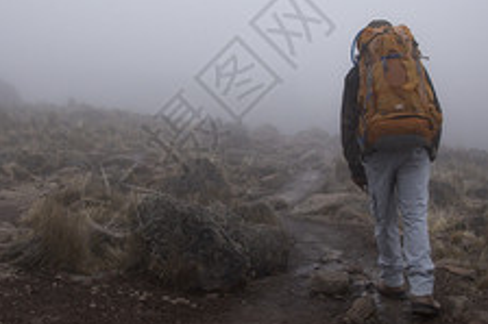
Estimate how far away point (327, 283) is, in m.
5.062
